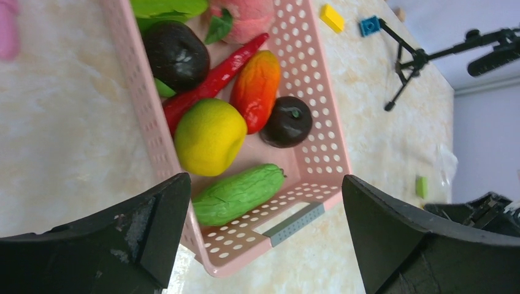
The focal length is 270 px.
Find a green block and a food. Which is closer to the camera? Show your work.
Green block: pixel (421, 182), depth ≈ 61.6 cm
Food: pixel (244, 190), depth ≈ 27.5 cm
Depths: 27.5 < 61.6
Closer: food
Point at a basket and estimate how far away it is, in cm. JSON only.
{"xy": [226, 246], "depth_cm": 23.8}
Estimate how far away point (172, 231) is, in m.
0.12
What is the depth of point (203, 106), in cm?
23.2
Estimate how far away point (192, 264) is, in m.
0.28
